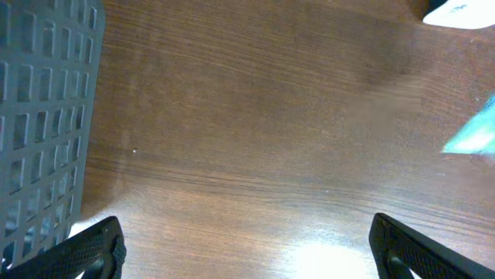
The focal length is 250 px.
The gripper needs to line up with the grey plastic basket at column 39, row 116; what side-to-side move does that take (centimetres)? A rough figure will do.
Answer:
19 left
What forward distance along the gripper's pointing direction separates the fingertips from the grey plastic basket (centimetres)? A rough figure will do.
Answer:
14
